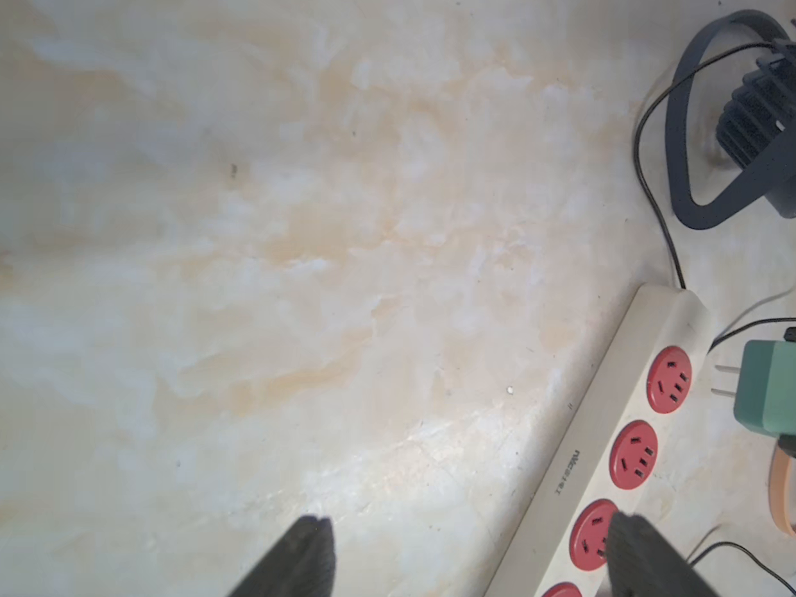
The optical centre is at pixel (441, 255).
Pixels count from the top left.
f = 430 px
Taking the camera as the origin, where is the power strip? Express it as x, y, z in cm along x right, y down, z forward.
(4.7, 14.0, 21.6)
